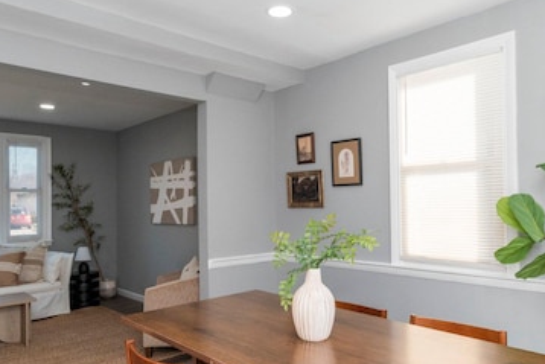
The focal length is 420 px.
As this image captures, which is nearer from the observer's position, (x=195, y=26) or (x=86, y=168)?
(x=195, y=26)

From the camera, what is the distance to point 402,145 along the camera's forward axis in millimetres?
3226

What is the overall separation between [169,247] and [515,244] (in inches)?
168

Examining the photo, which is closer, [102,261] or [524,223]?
[524,223]

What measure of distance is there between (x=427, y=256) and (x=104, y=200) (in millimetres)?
5244

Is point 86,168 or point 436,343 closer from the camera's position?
point 436,343

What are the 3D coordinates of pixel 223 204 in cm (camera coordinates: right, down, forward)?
(-46, 22, 389)

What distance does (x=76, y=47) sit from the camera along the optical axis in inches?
122

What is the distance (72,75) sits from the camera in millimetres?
3094

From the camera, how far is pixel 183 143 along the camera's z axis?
5.31 metres

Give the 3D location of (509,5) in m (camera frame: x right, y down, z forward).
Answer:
(1.48, -1.10, 2.64)

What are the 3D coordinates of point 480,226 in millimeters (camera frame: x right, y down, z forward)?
(1383, 298, 2768)

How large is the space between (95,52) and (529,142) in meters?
3.05

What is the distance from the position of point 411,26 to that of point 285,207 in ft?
6.45

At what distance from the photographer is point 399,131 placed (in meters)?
3.23

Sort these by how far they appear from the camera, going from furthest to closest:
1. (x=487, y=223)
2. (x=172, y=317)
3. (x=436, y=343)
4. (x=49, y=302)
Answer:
(x=49, y=302)
(x=487, y=223)
(x=172, y=317)
(x=436, y=343)

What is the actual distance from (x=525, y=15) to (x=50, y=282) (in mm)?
5545

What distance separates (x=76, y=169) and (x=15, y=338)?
9.31 feet

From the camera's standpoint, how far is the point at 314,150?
3.85 meters

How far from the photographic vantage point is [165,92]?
358cm

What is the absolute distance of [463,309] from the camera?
9.12 ft

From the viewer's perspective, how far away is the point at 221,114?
3951 mm

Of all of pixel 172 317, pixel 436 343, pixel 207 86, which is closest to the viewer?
pixel 436 343
